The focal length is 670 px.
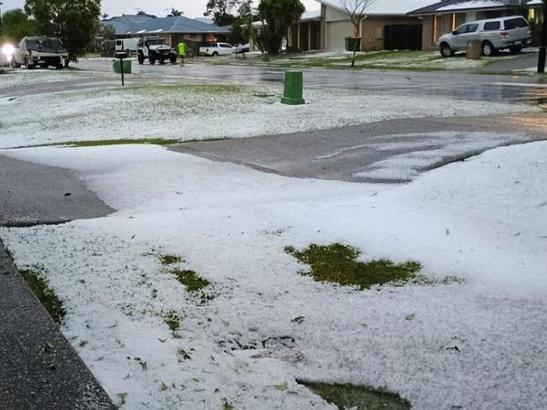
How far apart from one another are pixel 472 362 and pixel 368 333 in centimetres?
57

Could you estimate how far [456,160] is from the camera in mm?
8023

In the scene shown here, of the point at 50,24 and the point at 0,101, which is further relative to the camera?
the point at 50,24

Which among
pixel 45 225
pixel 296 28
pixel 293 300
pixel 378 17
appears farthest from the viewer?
pixel 296 28

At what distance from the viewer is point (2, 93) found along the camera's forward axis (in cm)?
2323

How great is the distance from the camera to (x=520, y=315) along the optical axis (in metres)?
3.71

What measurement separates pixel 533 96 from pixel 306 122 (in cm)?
696

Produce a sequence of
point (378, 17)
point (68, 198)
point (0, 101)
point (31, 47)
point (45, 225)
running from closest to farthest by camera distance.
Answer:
point (45, 225), point (68, 198), point (0, 101), point (31, 47), point (378, 17)

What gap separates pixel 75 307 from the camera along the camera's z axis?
3.89 m

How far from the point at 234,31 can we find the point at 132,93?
6087 centimetres

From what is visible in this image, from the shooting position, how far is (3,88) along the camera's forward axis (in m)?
25.7

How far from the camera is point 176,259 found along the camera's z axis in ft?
15.4

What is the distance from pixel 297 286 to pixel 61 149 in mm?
6330

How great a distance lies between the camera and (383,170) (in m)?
7.66

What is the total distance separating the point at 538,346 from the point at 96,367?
7.12 ft

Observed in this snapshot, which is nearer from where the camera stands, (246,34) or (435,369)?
(435,369)

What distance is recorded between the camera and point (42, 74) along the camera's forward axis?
33156 millimetres

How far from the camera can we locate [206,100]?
1606 centimetres

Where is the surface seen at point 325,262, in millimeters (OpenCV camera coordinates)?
(358, 398, 4637)

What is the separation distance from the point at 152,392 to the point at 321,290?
59.0 inches

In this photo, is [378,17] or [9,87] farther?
[378,17]

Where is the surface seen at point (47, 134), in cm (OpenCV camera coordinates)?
(-411, -129, 1220)

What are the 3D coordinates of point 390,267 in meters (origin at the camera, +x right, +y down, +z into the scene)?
(0.79, 0.42, 4.55)
